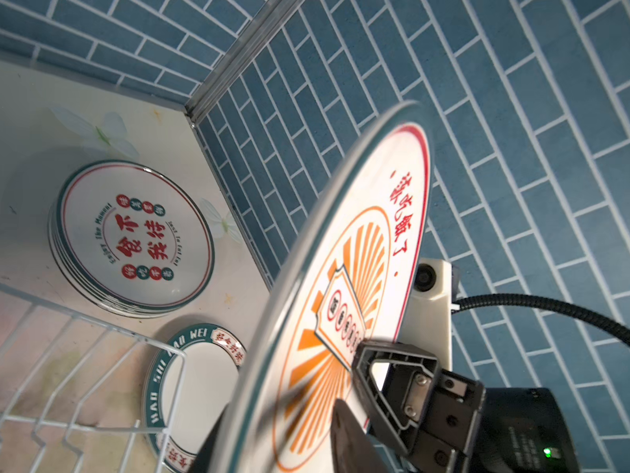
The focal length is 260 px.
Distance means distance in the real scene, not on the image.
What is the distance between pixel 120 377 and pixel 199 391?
0.356ft

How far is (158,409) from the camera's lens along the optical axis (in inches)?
11.12

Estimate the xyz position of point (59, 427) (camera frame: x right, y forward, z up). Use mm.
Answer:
(-247, 215, -172)

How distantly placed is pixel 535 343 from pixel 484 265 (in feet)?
0.478

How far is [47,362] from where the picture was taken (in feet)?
0.746

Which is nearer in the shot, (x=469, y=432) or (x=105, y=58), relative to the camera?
(x=469, y=432)

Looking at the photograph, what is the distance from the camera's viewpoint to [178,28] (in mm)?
462

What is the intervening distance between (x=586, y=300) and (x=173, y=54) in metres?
0.798

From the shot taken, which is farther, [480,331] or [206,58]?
[206,58]

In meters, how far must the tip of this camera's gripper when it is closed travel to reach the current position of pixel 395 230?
0.103

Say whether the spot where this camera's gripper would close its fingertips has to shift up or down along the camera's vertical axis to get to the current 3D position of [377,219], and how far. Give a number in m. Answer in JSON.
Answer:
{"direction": "up", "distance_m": 0.065}

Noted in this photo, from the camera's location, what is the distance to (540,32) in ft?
1.407

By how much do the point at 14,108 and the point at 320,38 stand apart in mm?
485

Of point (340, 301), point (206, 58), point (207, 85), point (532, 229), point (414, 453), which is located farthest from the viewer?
point (207, 85)

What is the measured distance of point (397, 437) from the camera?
0.166 metres

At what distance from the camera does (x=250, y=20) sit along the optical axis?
541 mm

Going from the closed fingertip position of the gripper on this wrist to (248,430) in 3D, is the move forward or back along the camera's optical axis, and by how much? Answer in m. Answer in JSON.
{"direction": "back", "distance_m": 0.033}

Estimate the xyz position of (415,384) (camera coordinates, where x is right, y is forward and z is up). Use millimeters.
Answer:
(70, 191, -99)

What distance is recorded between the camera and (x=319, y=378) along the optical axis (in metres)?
0.105

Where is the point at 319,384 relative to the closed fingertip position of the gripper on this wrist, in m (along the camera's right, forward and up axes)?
(0.013, 0.018, 0.001)

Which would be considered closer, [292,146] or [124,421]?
[124,421]

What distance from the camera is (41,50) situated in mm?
364

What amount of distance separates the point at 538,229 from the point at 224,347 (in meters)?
0.523

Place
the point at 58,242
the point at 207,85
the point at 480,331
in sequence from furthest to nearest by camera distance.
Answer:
the point at 207,85 > the point at 480,331 > the point at 58,242

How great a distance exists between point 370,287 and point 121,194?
1.171 feet

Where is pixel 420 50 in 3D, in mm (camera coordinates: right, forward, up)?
(166, 480, 279)

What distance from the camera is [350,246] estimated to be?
10.4cm
